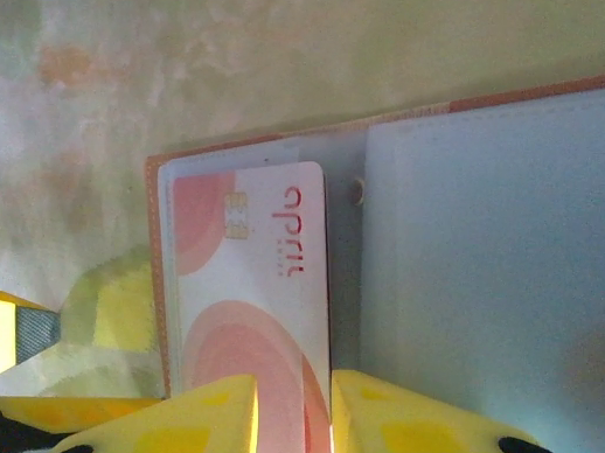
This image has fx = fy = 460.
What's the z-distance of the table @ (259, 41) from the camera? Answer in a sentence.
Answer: It's 0.120 metres away.
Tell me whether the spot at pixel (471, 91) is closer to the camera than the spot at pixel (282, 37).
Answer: Yes.
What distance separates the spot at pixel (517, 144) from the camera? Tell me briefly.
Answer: 0.076 metres, roughly.
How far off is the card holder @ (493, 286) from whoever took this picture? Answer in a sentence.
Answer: The camera is 0.079 metres from the card holder @ (493, 286).
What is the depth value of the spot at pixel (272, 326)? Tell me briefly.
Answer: Around 0.107 metres.
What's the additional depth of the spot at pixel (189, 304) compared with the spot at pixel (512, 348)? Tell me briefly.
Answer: Roughly 0.048 metres farther from the camera.
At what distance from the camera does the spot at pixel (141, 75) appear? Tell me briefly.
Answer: Roughly 0.158 metres.
